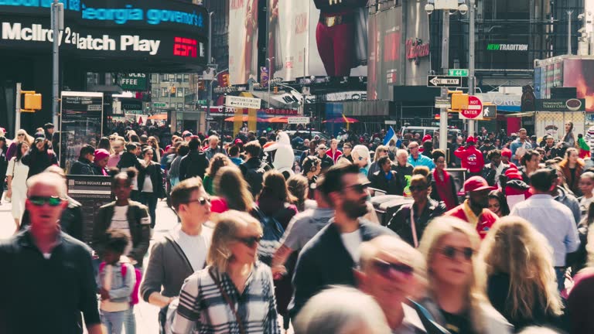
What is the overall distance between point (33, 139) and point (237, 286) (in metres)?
12.4

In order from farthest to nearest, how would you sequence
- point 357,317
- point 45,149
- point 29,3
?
point 29,3 → point 45,149 → point 357,317

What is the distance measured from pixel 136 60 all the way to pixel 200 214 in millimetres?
37189

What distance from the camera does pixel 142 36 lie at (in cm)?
4141

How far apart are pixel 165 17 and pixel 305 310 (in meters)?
39.4

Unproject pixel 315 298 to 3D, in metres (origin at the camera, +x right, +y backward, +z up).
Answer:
(0.05, -3.07, -0.37)

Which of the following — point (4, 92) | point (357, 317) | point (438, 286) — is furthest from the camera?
point (4, 92)

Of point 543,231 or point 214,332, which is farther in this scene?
point 543,231

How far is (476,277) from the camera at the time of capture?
4.88 meters

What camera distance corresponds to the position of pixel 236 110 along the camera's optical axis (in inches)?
2734

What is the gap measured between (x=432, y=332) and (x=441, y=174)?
894 centimetres

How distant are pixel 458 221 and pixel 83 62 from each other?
1618 inches

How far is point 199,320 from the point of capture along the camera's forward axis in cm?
531

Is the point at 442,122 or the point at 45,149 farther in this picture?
the point at 442,122

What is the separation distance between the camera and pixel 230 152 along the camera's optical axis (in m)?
16.2

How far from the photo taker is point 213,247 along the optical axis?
5297 millimetres

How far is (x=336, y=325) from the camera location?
2.84 metres

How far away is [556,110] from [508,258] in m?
41.4

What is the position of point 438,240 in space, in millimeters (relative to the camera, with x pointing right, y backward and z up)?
(639, -4875, -331)

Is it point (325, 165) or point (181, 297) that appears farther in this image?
point (325, 165)

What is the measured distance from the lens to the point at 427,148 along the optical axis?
70.4 feet

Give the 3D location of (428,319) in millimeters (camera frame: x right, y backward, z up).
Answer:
(540, -4434, -629)

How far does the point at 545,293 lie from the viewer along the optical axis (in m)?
5.51
